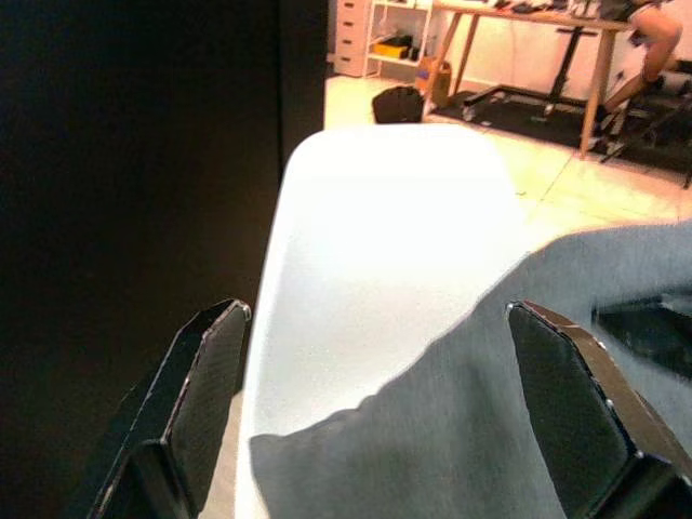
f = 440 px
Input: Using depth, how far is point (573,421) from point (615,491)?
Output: 13 mm.
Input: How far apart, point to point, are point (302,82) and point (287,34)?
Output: 90 mm.
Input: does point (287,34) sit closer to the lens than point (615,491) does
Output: No.
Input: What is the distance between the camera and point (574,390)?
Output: 81 mm.
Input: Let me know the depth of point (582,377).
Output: 79 mm.
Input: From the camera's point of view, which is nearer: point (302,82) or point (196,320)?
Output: Point (196,320).
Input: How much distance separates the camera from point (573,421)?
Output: 82 mm.
